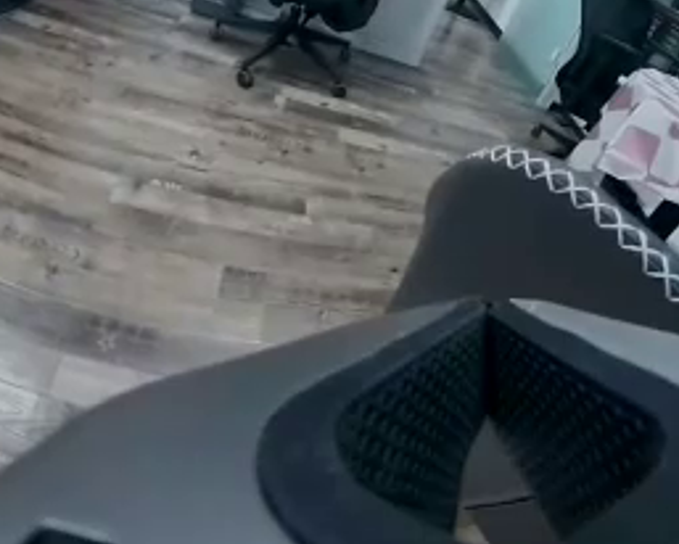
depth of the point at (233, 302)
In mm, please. I'd estimate 1012 millimetres.
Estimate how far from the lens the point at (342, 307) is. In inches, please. That's 41.6 inches.
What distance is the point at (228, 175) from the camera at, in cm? That's 122.4 centimetres.
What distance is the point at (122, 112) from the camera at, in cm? About 125.6 centimetres.
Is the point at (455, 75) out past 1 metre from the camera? Yep.
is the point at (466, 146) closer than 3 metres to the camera Yep.
